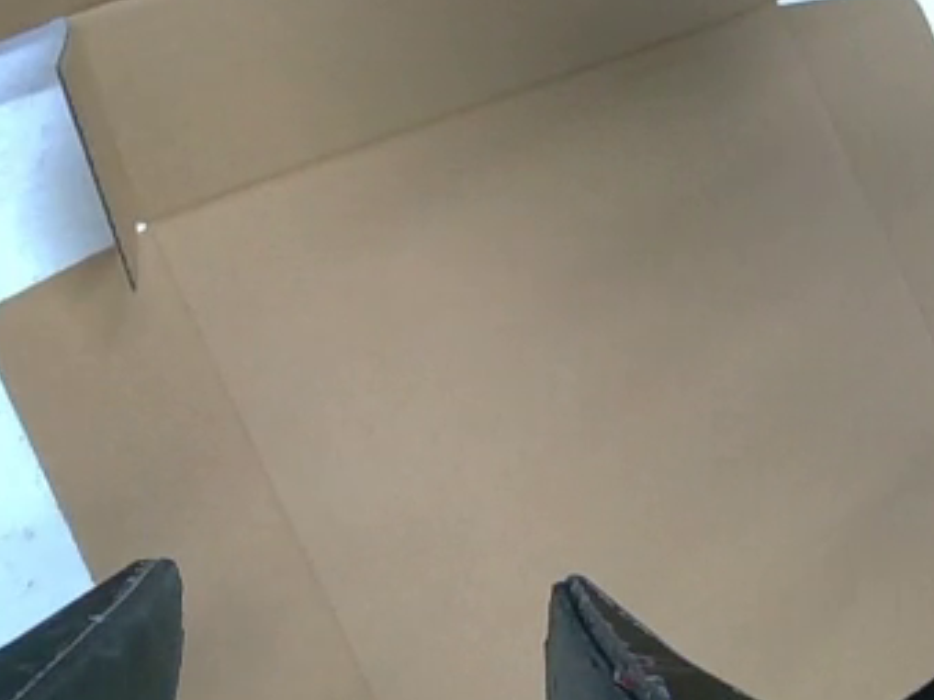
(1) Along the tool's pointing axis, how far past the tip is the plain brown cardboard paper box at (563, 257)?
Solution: 21.3 cm.
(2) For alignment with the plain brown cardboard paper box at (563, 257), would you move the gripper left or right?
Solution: Right.
